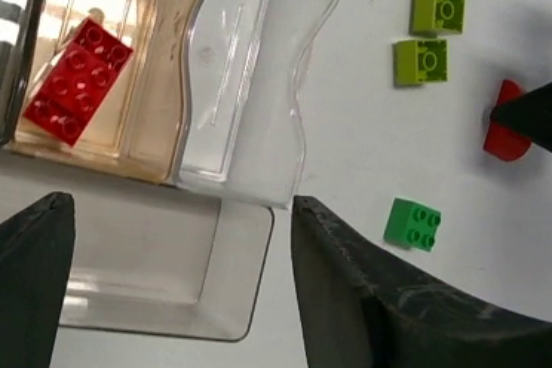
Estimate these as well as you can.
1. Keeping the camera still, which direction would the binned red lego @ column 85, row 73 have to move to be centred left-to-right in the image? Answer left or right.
right
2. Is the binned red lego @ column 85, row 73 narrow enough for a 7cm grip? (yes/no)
Yes.
